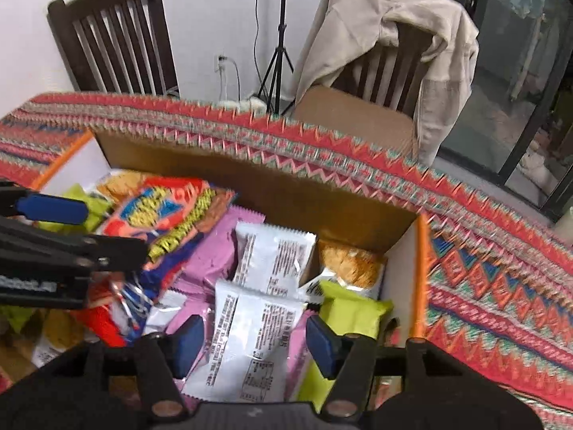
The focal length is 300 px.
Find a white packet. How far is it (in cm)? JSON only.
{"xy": [273, 256], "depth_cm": 21.4}
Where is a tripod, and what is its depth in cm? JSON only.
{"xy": [280, 52], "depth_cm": 127.1}
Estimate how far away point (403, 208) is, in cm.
19.9
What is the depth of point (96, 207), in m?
0.225
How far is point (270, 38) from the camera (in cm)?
122.1
